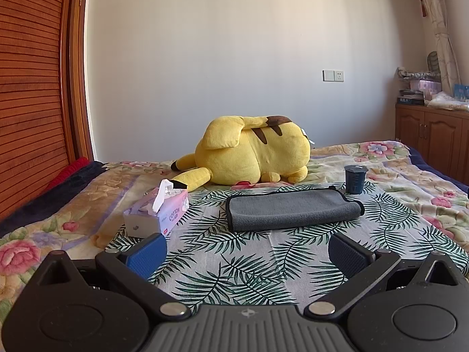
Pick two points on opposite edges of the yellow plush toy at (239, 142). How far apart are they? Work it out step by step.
Real size ≈ 20.0 cm
Opposite edges: (237, 116), (242, 181)
Size in pixels = √((242 − 237)² + (181 − 116)²) = 65 px
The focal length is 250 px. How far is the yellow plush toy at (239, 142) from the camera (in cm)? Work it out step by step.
Depth = focal length × real size / size in pixels = 250 × 20.0 / 65 = 76.9 cm
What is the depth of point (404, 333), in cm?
4.5
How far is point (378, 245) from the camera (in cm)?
37.8
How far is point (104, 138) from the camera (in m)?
1.635
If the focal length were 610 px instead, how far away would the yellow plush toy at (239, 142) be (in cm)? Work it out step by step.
Depth = focal length × real size / size in pixels = 610 × 20.0 / 65 = 187.7 cm
